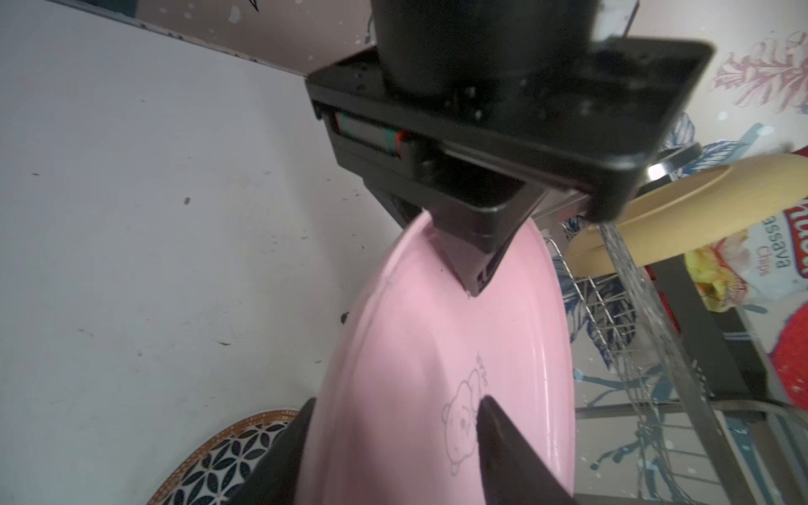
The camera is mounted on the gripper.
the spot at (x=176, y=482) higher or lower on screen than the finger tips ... lower
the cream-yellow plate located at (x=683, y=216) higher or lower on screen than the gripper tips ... higher
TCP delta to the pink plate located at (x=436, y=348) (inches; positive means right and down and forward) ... (0.6, 0.0, 1.0)
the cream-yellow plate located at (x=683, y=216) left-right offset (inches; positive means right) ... 8.6
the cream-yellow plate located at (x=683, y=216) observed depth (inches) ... 8.6
